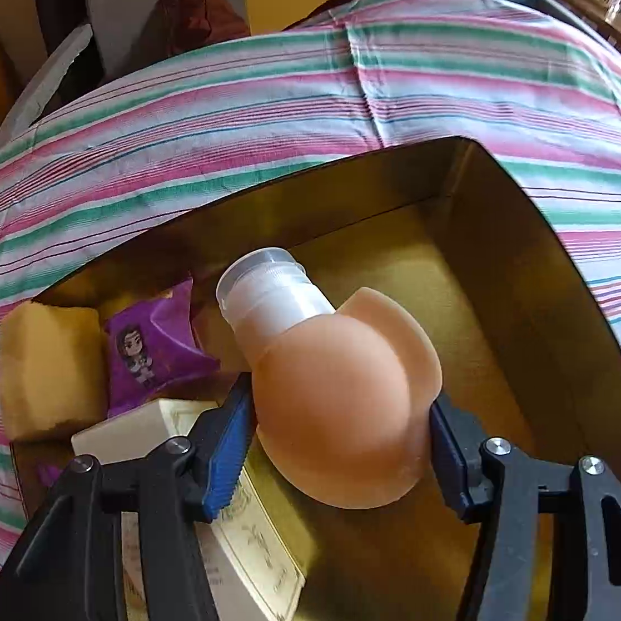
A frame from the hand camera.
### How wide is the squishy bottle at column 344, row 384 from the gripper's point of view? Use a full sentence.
For the squishy bottle at column 344, row 384, the width is 59mm.

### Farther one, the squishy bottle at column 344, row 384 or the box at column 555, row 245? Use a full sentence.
In terms of distance to the camera, between the squishy bottle at column 344, row 384 and the box at column 555, row 245 the larger belongs to the box.

